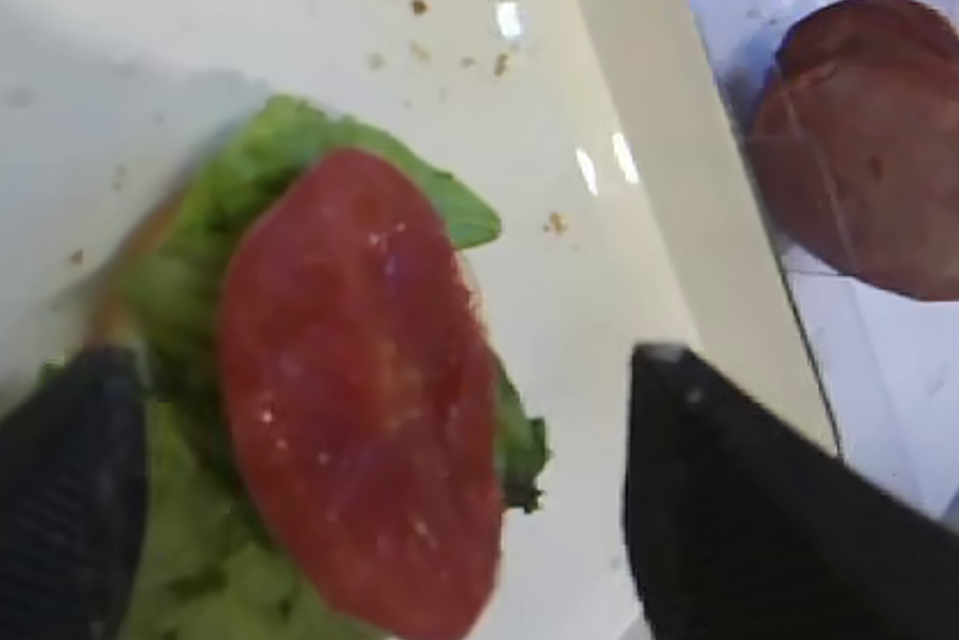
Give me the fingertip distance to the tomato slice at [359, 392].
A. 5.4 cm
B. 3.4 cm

A.

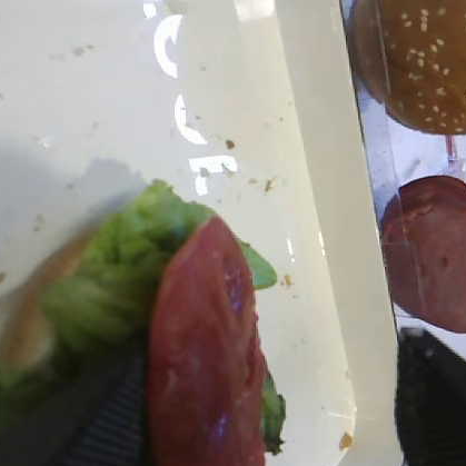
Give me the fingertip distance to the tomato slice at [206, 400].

1.8 cm

